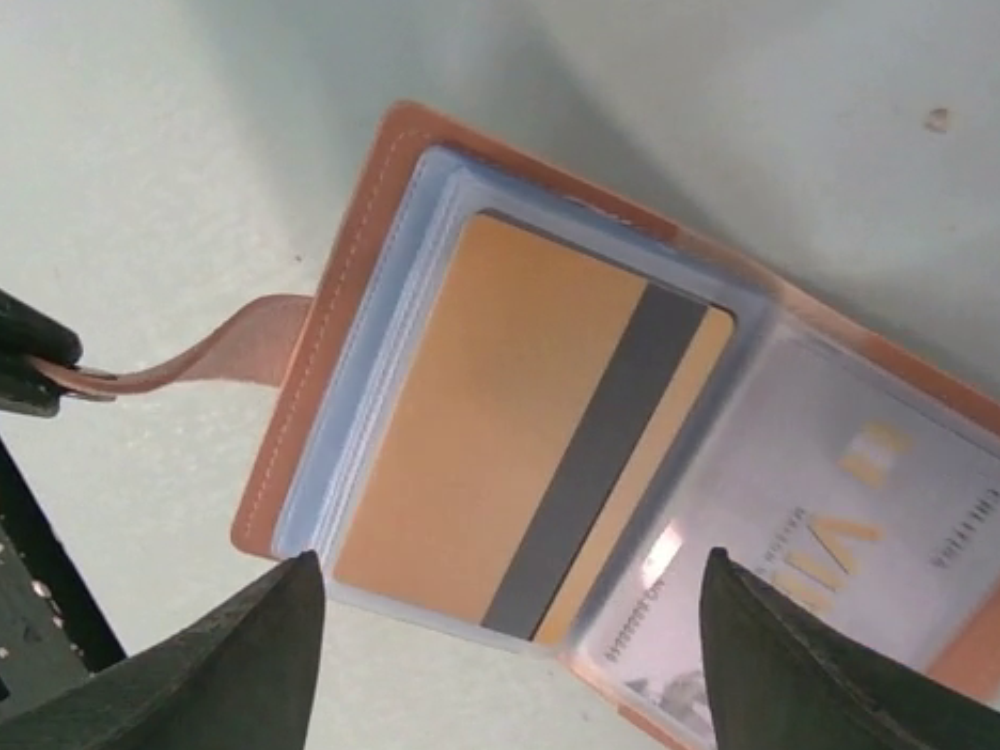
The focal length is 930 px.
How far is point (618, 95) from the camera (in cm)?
17.7
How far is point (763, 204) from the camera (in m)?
0.176
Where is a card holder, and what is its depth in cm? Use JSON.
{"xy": [582, 407], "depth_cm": 17.9}
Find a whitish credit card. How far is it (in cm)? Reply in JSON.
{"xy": [879, 505], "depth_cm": 18.8}
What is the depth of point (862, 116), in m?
0.166
